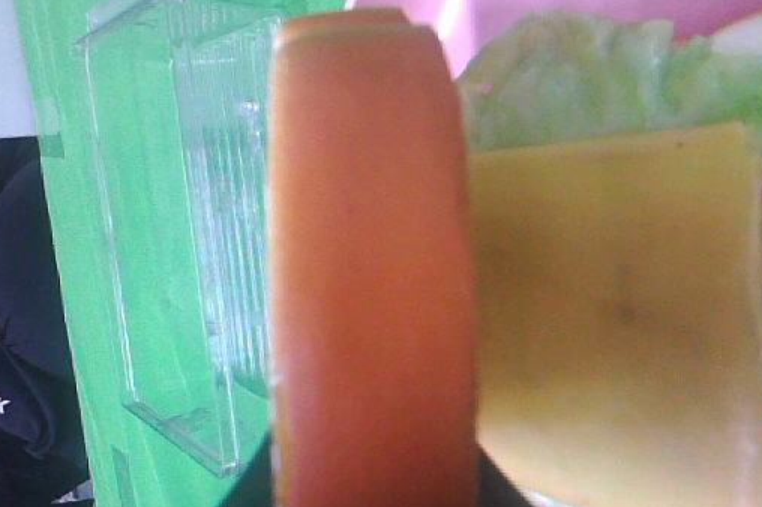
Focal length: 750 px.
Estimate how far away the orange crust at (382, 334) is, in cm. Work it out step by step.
Physical span ≈ 2.0 cm
Edge pixels: (272, 336), (474, 333)
Span in the image = √((474 - 272)² + (336 - 333)²) = 202 px
Distance = focal length · physical span / span in the image = 750 · 2.0 / 202 = 7.4 cm
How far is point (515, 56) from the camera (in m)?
0.175
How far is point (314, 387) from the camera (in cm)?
7.2
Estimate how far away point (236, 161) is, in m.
0.349
